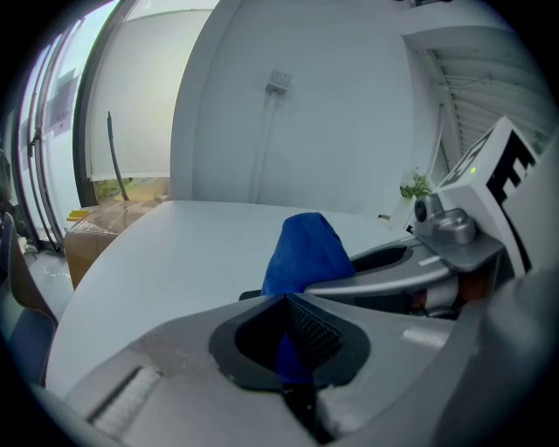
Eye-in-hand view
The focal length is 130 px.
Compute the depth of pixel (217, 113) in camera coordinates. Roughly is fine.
37 cm

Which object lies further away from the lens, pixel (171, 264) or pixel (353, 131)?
Pixel (353, 131)

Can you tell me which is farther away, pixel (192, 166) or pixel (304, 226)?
Pixel (192, 166)

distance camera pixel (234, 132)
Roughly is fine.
43 cm

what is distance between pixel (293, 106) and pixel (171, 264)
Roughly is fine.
67 cm

